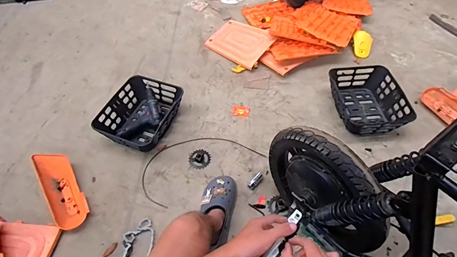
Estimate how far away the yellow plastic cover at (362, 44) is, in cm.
147.3
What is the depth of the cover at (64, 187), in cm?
103.9
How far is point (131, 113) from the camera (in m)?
1.126
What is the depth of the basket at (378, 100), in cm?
123.1
